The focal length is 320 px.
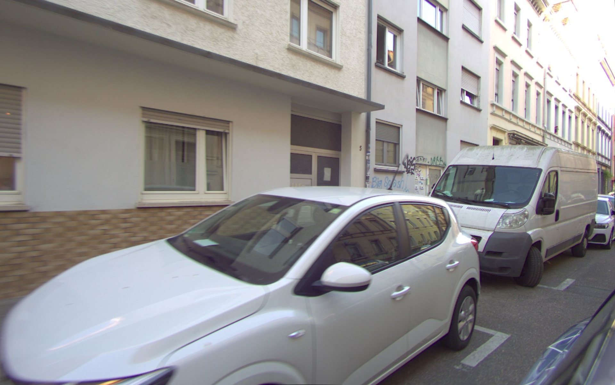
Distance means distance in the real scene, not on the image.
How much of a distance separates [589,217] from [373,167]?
16.7 ft

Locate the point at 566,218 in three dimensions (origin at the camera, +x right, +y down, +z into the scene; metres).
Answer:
(5.19, 0.56, 6.28)

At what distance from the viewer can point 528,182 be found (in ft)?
21.3

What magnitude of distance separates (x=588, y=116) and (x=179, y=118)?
35625mm

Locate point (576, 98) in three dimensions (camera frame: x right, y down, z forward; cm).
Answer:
(2133, -677, 2480)

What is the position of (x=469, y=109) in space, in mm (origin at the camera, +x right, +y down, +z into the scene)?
(6281, -2885, 12045)

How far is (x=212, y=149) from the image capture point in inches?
230

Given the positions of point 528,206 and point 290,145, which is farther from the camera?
point 290,145

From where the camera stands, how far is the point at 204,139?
214 inches

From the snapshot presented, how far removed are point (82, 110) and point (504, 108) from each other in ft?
52.2

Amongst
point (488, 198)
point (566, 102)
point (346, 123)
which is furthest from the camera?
point (566, 102)

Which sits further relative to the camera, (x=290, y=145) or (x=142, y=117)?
(x=290, y=145)

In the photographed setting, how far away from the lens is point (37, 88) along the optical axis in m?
3.94

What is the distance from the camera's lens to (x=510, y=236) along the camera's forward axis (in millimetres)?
5281

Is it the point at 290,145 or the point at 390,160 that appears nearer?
the point at 290,145

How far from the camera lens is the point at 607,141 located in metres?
35.5

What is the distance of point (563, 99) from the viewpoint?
21868 mm

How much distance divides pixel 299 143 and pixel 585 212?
6.67m

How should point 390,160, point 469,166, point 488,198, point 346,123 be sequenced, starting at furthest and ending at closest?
point 390,160
point 346,123
point 469,166
point 488,198

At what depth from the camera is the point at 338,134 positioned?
26.3ft

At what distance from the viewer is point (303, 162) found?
7.12 m

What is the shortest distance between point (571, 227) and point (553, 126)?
699 inches

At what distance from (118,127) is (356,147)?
5178mm
